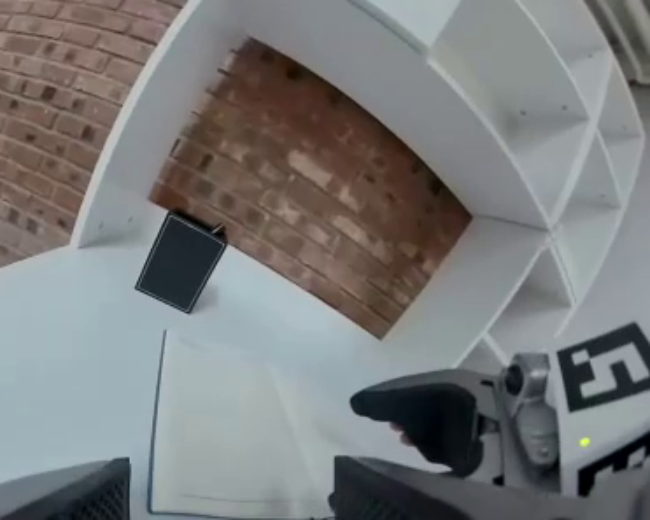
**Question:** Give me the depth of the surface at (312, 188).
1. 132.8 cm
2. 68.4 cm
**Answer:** 2.

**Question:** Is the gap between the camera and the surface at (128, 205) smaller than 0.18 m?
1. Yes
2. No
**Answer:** 2.

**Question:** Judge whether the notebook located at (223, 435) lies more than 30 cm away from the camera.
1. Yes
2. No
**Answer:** 2.

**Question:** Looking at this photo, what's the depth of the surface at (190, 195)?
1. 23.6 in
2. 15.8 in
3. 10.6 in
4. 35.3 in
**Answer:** 1.

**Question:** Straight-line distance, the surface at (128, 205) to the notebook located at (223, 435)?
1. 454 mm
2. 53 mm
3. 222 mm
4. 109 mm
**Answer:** 1.

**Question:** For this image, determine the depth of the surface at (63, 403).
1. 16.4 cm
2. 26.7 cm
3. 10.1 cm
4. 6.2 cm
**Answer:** 3.

